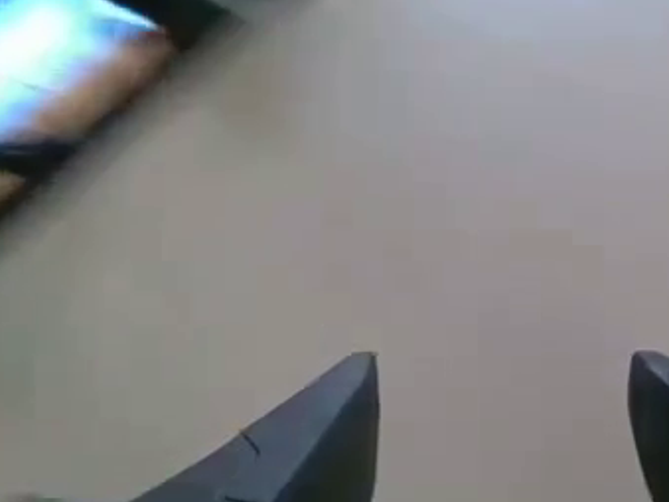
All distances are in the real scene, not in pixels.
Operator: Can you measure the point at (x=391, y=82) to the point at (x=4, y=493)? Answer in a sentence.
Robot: The real-world distance between the point at (x=391, y=82) and the point at (x=4, y=493) is approximately 39.7 cm.
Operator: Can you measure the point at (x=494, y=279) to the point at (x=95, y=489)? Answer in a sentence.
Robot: The real-world distance between the point at (x=494, y=279) and the point at (x=95, y=489) is approximately 28.7 cm.
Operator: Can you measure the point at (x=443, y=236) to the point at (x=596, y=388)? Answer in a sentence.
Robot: The real-world distance between the point at (x=443, y=236) and the point at (x=596, y=388) is approximately 14.1 cm.
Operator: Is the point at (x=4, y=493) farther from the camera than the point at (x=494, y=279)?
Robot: Yes.
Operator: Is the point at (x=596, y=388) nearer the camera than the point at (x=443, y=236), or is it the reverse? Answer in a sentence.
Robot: Of the point at (x=596, y=388) and the point at (x=443, y=236), the camera is closer to the point at (x=596, y=388).
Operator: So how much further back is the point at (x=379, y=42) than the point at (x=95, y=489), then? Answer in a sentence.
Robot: Relative to the camera, the point at (x=379, y=42) is deeper than the point at (x=95, y=489) by 9.5 cm.
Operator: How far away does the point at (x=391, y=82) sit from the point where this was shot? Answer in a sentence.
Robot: The range from the camera to the point at (x=391, y=82) is 50.2 cm.
